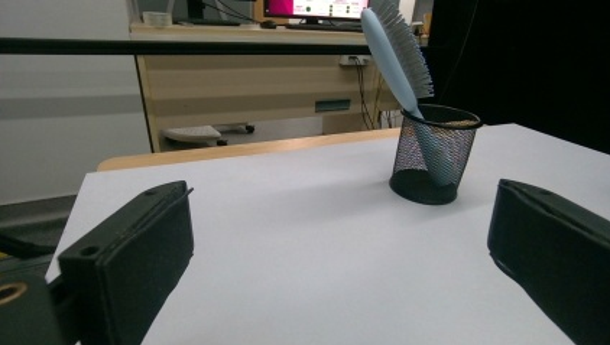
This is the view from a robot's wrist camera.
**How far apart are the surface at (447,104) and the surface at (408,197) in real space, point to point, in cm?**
132.2cm or so.

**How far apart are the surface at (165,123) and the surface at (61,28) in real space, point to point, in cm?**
48.0cm or so.

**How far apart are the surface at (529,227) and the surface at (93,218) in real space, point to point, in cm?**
35.4cm or so.

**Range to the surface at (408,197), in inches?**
The surface at (408,197) sits about 14.7in away.

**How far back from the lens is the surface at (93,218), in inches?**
The surface at (93,218) sits about 12.2in away.

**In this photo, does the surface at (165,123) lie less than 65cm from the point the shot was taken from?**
no

